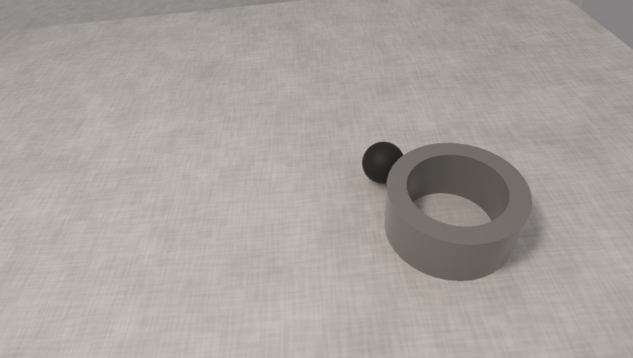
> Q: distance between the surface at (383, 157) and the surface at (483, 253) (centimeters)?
11.9 cm.
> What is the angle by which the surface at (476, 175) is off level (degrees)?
90 degrees.
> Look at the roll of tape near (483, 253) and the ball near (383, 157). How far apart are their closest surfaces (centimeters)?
0.6 cm.
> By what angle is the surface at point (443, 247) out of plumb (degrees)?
0 degrees.
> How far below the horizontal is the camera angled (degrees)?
45 degrees.
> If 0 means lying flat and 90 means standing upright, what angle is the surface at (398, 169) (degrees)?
0 degrees.
